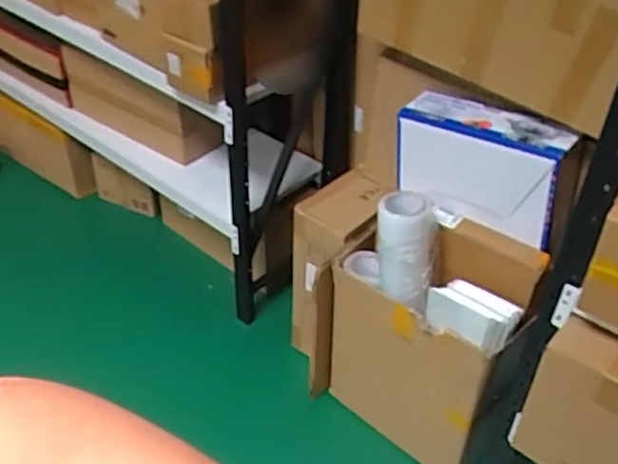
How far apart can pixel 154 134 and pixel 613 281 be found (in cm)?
147.5

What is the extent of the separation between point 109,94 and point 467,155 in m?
1.139

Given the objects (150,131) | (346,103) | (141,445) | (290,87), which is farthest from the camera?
(150,131)

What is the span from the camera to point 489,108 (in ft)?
4.376

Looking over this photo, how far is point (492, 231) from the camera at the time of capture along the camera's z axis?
1371 mm

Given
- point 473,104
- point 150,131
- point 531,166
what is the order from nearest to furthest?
point 531,166 < point 473,104 < point 150,131

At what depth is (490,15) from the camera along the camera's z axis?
1.202 metres

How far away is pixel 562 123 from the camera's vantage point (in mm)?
1265

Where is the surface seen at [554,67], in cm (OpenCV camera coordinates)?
(44.8, -30.1, 120.5)

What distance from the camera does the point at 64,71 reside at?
2047mm

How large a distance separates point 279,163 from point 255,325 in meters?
0.514

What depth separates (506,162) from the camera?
1.249 m

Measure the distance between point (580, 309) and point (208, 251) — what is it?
57.14 inches

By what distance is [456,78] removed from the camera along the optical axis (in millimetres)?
1361

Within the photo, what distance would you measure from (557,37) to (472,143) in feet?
0.773

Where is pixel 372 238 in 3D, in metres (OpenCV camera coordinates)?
(0.149, 0.015, 1.562)

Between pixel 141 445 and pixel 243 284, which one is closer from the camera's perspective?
pixel 141 445

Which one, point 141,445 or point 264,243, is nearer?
point 141,445

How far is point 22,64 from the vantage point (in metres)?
2.177

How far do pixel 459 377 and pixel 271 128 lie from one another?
3.032ft

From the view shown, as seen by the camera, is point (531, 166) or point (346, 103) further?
point (346, 103)

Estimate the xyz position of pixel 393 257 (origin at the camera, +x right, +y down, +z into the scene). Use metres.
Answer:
(0.175, 0.052, 1.376)

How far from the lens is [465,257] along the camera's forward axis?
54.39 inches
